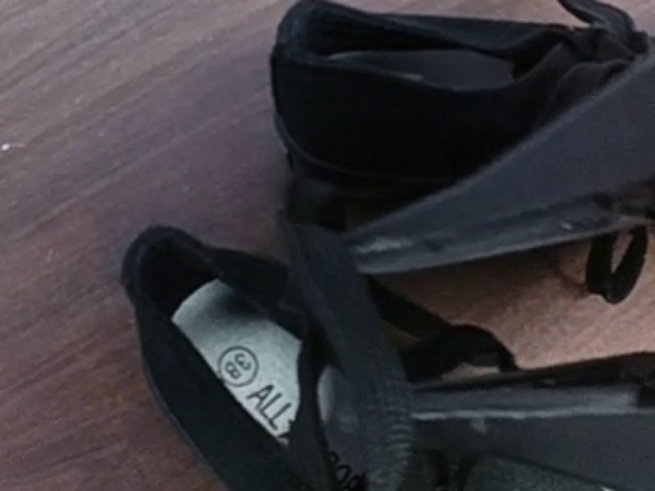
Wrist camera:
Query: Depth-wise, how much farther is the point at (x=151, y=51) than the point at (x=392, y=149)?
A. 20.5 cm
B. 11.5 cm
C. 36.5 cm
D. 6.4 cm
Result: D
Query: Say the depth of the point at (x=279, y=254).
A. 10.7 cm
B. 23.1 cm
C. 5.0 cm
Result: B
Query: Tell me how far it is between the point at (x=650, y=459) and the point at (x=392, y=149).
A. 22.7 cm
B. 13.3 cm
Result: B
